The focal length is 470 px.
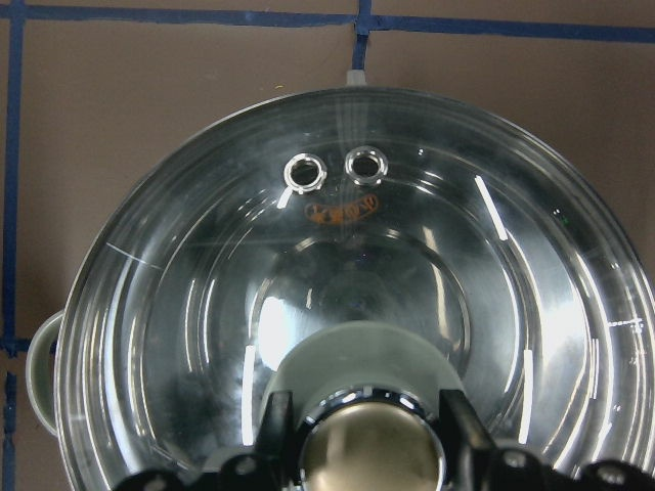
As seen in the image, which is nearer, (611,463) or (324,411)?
(611,463)

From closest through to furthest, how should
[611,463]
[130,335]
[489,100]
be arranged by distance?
1. [611,463]
2. [130,335]
3. [489,100]

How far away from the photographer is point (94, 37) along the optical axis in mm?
324

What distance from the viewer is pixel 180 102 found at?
324 millimetres

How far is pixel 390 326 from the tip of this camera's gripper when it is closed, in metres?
0.032

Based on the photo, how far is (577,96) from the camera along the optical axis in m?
0.310

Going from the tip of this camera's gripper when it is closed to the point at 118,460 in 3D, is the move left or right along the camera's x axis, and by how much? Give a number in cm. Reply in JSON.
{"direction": "left", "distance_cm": 10.2}

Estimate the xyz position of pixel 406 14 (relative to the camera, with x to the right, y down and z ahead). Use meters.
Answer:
(0.048, -0.151, 0.313)

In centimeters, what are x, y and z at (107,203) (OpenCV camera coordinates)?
(-15.7, -2.7, 33.0)

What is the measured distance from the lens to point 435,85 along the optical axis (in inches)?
12.36

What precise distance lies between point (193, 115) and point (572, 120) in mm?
253

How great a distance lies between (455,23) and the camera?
0.311m

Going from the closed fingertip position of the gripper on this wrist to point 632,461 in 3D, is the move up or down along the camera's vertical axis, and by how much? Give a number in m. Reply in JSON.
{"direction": "down", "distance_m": 0.029}

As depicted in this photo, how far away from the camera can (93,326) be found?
198 millimetres

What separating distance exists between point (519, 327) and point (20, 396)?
344 millimetres

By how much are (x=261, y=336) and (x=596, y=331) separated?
6.83 inches

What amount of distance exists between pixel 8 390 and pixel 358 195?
295mm

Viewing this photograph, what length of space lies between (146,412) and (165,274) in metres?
0.064

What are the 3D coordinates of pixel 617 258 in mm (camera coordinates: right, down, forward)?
(117, 7, 194)

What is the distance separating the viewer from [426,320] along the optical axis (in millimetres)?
286

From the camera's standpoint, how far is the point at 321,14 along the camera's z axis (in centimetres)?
31.6

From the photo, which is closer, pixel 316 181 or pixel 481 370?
pixel 316 181

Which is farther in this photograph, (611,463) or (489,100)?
(489,100)

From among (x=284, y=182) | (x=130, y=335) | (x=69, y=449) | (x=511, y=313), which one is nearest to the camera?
(x=69, y=449)

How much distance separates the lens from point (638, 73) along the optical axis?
1.007 feet

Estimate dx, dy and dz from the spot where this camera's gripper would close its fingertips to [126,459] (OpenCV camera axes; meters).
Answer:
(-0.100, 0.034, 0.043)

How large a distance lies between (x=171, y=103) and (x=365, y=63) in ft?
0.443
